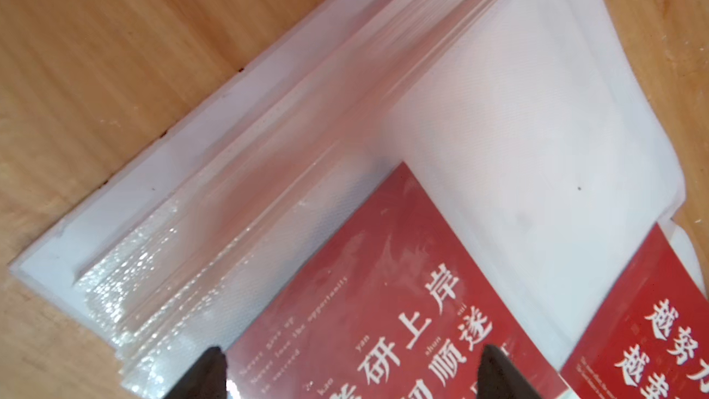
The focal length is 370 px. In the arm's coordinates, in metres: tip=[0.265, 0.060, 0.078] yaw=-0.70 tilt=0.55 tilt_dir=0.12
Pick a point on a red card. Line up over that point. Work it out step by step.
Red card: pixel (659, 369)
Spot straight below the gripper: (291, 282)
Error right in the image ≈ 0.210 m
Error up in the image ≈ -0.073 m
Image right, in the arm's axes = (cos(yaw), sin(yaw)) = (cos(-0.70), sin(-0.70)) = (0.765, -0.644)
Image up, in the arm's axes = (-sin(yaw), cos(yaw)) = (0.644, 0.765)
Move = error right × image right + error up × image up = 0.210 × (0.765, -0.644) + (-0.073) × (0.644, 0.765) = (0.114, -0.191) m
Target = tip + move = (0.265, 0.060) + (0.114, -0.191) = (0.379, -0.131) m
Length of the move = √(0.114² + (-0.191)²) = 0.222 m
Lined up to begin with (within 0.02 m)? 0.222 ≥ 0.02, so no
